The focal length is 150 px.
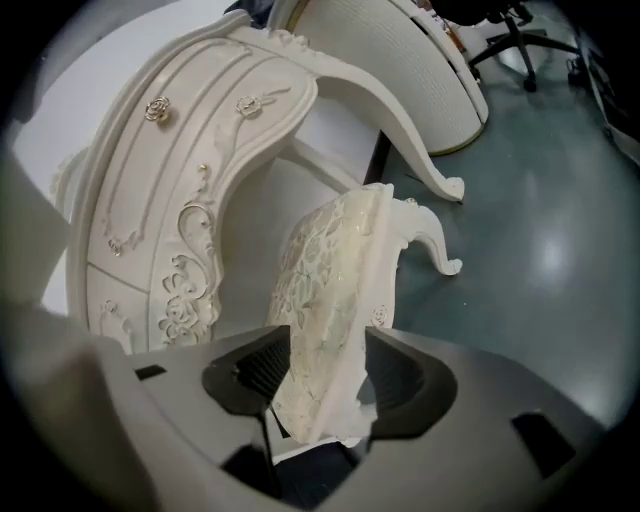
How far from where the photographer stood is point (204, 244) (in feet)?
0.454

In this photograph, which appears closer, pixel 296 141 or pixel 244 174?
pixel 244 174

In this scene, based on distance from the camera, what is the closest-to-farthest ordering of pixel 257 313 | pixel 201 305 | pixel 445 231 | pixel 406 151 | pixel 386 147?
pixel 201 305 < pixel 406 151 < pixel 445 231 < pixel 257 313 < pixel 386 147

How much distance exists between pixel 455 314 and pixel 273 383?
47.3 centimetres

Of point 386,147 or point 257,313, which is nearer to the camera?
point 257,313

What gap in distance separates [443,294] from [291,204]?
1.990ft

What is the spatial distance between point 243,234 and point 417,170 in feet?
1.917

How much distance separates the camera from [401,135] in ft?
0.863

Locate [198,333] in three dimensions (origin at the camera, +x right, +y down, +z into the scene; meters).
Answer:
(-0.153, 0.095, 0.142)

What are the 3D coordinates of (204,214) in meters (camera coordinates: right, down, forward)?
(-0.125, -0.044, 0.133)

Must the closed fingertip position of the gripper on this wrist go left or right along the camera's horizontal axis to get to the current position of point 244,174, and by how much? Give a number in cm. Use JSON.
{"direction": "left", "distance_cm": 8.8}

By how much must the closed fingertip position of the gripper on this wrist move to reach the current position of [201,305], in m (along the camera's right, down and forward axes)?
(-0.133, 0.004, 0.035)

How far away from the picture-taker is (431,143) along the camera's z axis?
442 millimetres

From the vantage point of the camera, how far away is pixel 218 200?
0.138 m

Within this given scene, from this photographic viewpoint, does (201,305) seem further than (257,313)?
No

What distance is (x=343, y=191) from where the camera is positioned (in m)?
0.631

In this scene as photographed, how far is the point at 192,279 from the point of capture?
0.447ft

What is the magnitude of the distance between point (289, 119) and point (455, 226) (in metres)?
0.528

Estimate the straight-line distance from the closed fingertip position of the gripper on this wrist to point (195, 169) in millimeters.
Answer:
192

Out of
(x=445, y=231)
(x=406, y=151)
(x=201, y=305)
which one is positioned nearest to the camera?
(x=201, y=305)

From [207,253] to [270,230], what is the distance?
16.56 inches

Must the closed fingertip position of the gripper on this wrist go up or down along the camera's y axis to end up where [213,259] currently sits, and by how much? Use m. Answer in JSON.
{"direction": "up", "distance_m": 0.049}

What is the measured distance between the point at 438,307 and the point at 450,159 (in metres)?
0.563

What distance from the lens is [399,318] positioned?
458mm

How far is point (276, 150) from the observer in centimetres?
17.0

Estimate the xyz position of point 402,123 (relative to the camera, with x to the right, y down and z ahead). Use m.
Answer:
(0.168, -0.281, 0.237)

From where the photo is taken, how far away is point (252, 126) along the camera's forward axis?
0.129 m
